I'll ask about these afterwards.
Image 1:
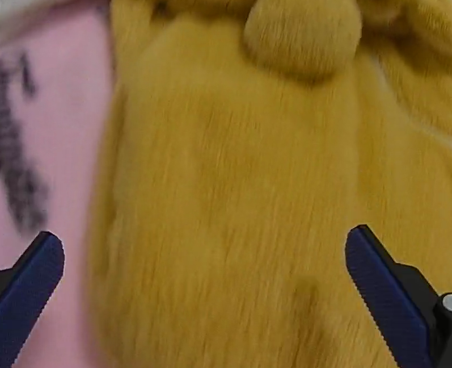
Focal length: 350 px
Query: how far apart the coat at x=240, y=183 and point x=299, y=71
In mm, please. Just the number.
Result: 117
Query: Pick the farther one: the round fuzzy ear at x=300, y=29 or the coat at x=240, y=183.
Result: round fuzzy ear
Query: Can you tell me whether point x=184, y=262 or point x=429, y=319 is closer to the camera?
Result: point x=429, y=319
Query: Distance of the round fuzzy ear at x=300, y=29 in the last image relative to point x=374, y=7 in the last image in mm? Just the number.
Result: 93
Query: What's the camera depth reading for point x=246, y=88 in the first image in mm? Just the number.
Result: 224
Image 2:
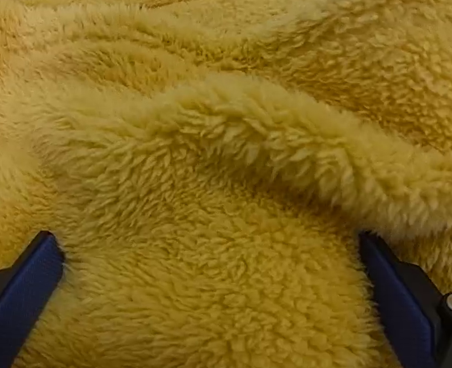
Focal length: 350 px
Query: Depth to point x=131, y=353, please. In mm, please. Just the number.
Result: 85
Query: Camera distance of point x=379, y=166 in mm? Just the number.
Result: 88
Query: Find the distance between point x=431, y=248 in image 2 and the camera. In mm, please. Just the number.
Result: 92
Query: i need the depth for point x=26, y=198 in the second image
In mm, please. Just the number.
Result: 106
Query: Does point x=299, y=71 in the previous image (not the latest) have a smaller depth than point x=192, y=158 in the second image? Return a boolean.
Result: False
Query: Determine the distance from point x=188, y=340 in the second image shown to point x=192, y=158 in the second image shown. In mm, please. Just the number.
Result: 52
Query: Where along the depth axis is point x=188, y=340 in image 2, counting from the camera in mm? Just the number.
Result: 84
